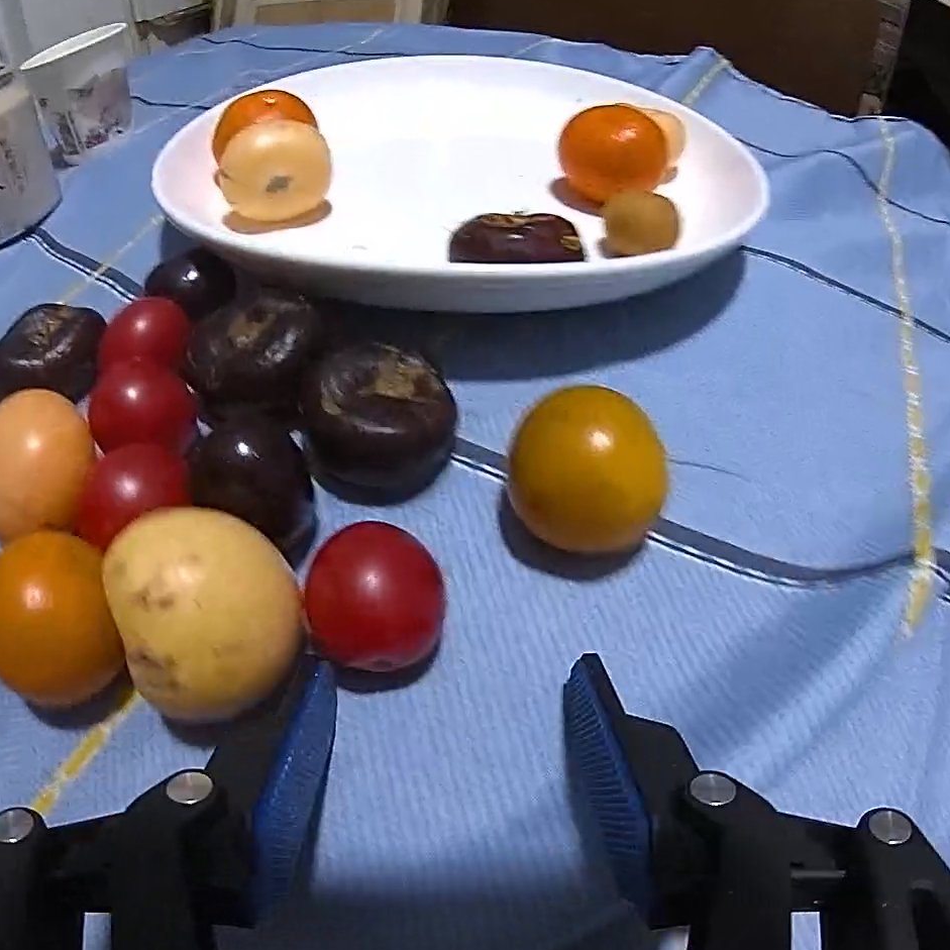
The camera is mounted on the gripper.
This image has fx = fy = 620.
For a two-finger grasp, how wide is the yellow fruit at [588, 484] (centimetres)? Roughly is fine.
Just about 3 cm.

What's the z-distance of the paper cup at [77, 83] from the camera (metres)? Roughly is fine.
Around 0.25 m.

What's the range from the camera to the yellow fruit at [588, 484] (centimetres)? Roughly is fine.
The yellow fruit at [588, 484] sits about 13 cm away.

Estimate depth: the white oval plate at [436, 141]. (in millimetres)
Close to 272 mm.

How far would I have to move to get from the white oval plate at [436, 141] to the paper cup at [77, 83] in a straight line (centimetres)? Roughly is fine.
I get 23 cm.

